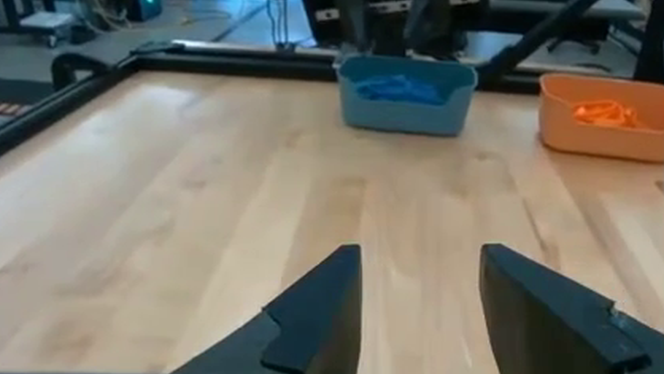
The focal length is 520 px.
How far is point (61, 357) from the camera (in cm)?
28.1
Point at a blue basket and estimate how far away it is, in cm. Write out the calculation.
Location: (375, 115)
Edge pixels: (340, 89), (468, 100)
Size in pixels = sqrt((468 - 340)^2 + (100 - 89)^2) = 128 px
Real size ≈ 14.0 cm
Distance from the camera = focal length * real size / size in pixels = 520 * 14.0 / 128 = 56.9 cm
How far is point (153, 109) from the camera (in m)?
0.610
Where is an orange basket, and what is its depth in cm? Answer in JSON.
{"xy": [647, 142], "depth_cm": 52.6}
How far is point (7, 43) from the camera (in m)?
3.860
